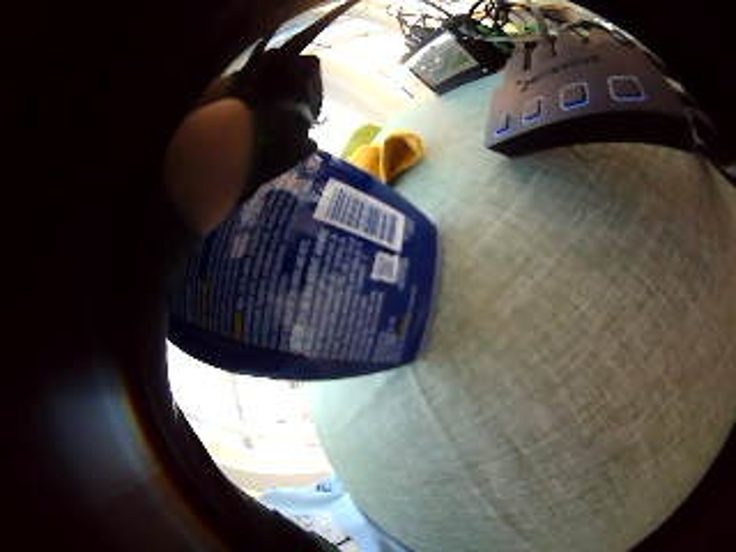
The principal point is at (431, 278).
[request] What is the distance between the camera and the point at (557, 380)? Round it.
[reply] 3 cm
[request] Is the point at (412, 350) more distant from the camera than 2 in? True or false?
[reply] True
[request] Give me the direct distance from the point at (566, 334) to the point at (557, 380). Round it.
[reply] 1 cm
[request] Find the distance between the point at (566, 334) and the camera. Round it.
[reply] 3 cm
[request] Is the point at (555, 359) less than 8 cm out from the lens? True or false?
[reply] True
